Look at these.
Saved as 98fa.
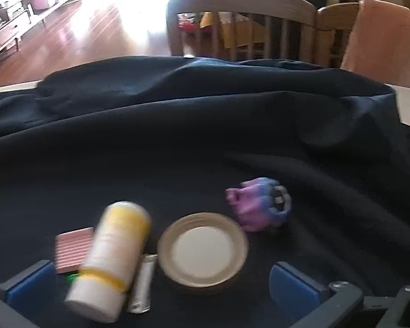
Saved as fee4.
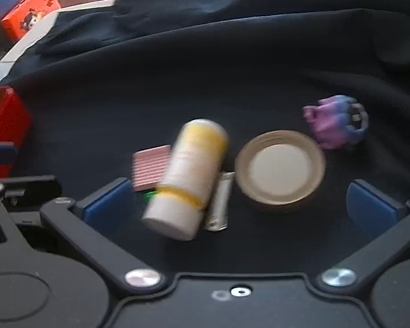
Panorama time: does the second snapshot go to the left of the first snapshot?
yes
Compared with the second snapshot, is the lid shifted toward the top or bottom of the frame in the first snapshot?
bottom
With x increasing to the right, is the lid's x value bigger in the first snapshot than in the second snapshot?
no
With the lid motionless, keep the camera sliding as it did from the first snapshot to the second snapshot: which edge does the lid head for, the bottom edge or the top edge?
the top edge
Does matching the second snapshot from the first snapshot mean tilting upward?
no
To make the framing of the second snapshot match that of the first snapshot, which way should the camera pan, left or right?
right
